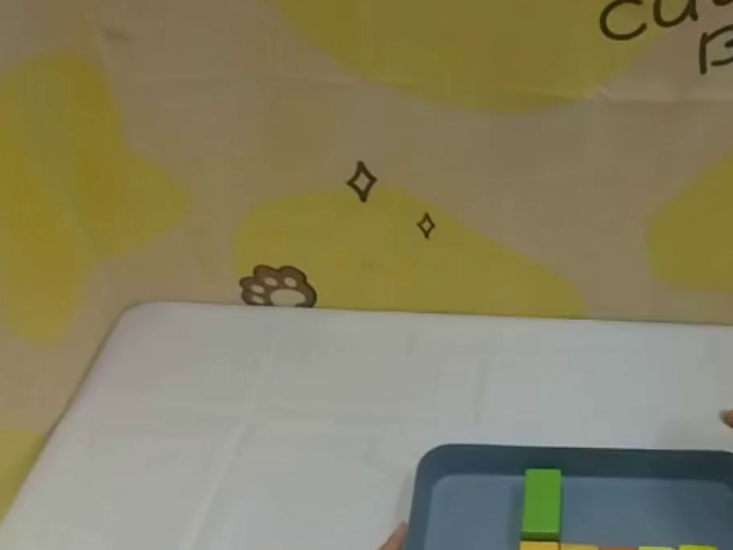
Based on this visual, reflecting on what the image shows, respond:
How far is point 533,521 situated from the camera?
559 mm

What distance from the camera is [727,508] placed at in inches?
21.41

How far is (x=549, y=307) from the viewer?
735 mm

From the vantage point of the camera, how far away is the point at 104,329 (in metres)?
0.817

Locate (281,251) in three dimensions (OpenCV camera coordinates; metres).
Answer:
(-0.075, -0.023, 0.763)

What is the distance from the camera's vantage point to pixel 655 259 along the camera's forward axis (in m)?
0.664

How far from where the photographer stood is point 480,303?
2.465 feet

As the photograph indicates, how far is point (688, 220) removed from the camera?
0.630 meters

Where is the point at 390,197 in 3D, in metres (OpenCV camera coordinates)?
(0.023, -0.074, 0.684)

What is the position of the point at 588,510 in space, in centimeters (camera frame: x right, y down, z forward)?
(16.9, 20.4, 56.3)

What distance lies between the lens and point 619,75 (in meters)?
0.551

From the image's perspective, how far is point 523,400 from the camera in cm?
66.4
